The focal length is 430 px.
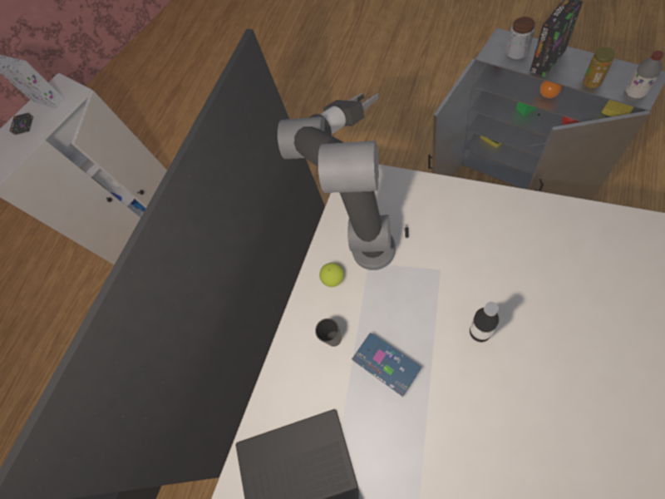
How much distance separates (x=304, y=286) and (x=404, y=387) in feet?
1.43

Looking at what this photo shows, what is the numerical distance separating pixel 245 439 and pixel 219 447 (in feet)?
1.33

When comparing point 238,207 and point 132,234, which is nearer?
point 132,234

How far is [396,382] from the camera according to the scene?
3.772ft

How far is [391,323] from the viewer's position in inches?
49.43

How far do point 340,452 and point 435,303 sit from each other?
19.22 inches

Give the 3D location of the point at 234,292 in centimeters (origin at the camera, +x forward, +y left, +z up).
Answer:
(137.1, 31.4, -13.8)

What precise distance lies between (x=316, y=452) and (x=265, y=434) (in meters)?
0.15

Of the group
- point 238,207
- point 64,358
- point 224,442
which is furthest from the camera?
point 224,442

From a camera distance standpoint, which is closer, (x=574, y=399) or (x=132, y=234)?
(x=132, y=234)

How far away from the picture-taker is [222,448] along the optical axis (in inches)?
60.74

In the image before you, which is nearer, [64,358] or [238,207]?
[64,358]

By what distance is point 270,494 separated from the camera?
1.12m

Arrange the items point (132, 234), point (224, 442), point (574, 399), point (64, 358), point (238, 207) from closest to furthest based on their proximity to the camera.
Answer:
point (64, 358), point (132, 234), point (574, 399), point (238, 207), point (224, 442)

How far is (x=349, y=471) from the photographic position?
110.3 cm

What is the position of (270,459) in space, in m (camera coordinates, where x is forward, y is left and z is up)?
(1.153, 0.167, -0.567)

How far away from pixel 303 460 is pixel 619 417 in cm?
80.2

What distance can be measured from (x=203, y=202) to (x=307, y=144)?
0.32 m

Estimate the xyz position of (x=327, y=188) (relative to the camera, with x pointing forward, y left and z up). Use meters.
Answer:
(0.904, 0.011, 0.129)

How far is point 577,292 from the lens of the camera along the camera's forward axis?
1.19 metres

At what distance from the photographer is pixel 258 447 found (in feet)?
3.85

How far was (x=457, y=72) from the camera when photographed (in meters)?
2.62

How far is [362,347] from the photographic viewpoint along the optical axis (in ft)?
3.96
